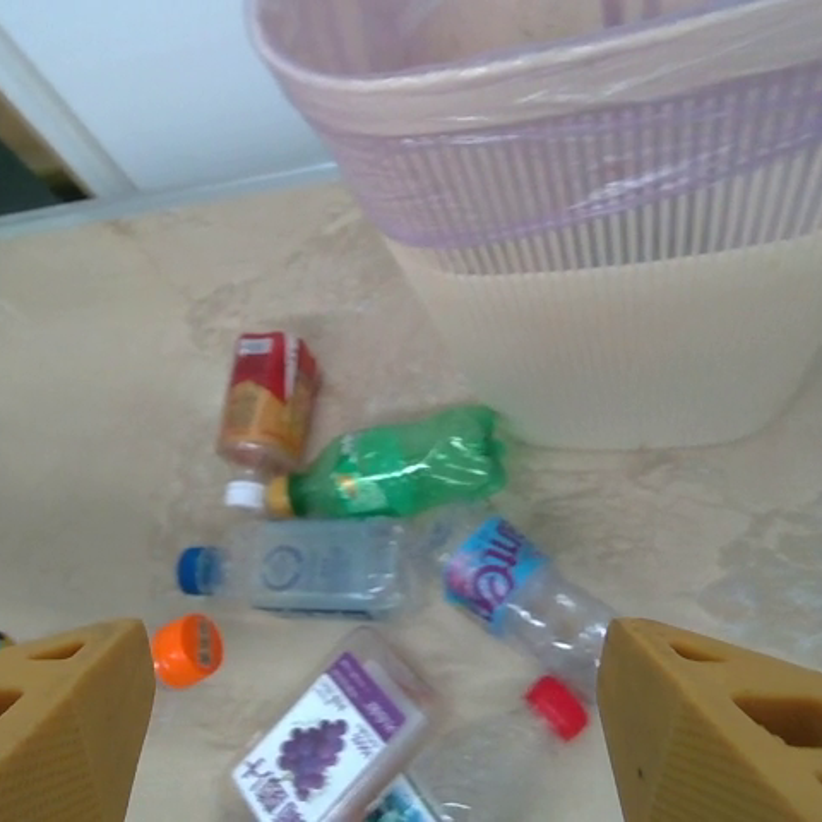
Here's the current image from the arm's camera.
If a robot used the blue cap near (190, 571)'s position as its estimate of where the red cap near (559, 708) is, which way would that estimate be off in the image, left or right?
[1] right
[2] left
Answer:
2
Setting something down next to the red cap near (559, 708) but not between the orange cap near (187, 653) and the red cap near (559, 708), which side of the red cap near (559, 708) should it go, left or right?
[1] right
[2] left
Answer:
1
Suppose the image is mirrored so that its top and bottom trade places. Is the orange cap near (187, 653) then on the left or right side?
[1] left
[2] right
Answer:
1
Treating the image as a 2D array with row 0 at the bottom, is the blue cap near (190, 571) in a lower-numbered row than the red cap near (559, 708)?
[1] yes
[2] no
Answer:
2
